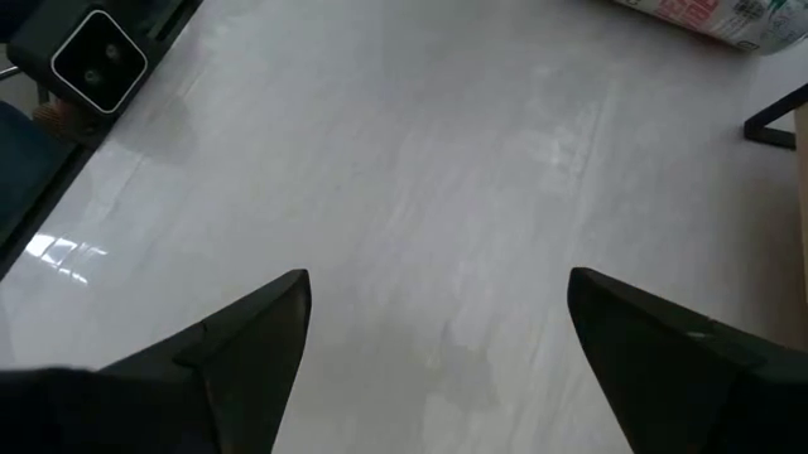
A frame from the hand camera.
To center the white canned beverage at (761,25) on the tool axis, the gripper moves 8 in right and 3 in up.
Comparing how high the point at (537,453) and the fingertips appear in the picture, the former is lower.
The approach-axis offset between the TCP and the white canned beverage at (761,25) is 7 in.
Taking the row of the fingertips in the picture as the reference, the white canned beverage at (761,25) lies above it.
